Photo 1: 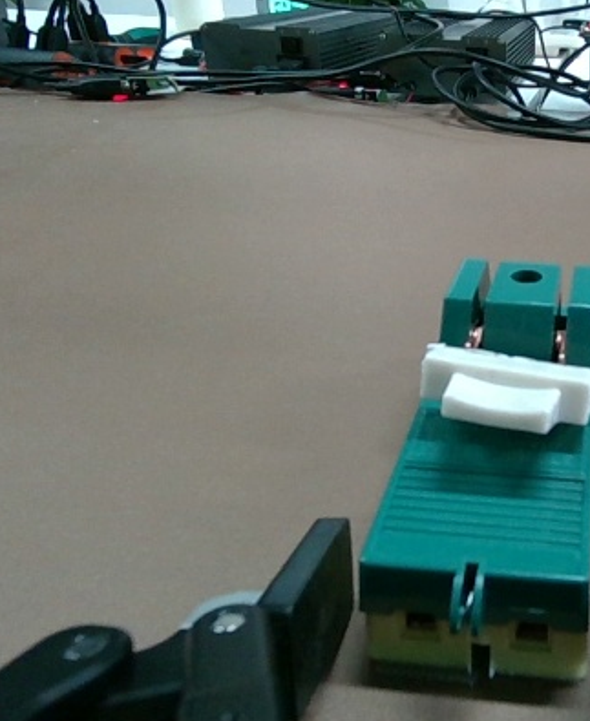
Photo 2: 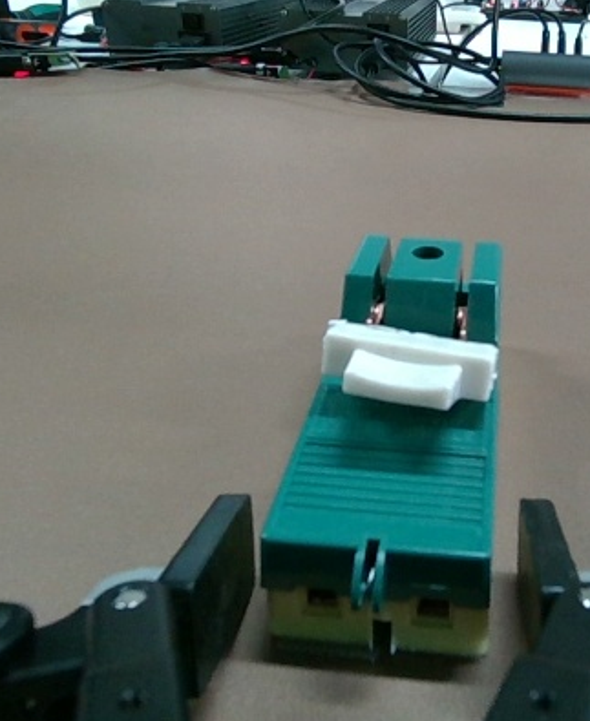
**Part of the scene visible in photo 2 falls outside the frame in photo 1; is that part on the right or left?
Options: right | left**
right

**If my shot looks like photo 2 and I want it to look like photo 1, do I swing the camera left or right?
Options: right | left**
left

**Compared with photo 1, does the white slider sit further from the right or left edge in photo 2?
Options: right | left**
right

